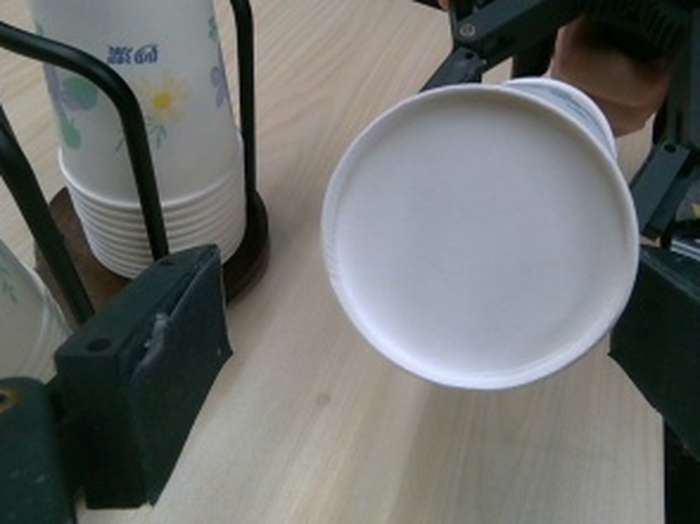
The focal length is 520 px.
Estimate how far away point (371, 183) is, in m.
0.092
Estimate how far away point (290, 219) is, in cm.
28.7
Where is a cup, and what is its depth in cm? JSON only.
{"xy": [480, 233], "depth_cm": 8.7}
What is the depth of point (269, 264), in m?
0.265
